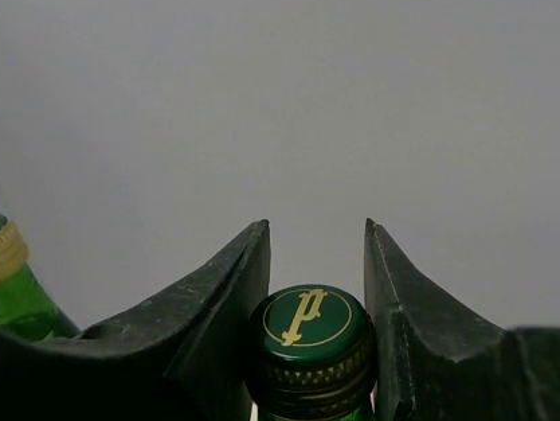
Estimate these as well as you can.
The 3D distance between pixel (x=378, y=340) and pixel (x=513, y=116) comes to 32.1cm.
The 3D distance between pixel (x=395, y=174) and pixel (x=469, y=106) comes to 8.3cm.
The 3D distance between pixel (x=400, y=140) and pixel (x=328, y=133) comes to 6.1cm.
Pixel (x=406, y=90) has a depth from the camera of 37.8cm.
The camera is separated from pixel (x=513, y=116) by 35.2cm.
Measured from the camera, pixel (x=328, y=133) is 42.7cm away.
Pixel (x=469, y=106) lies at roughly 36.3cm from the camera.
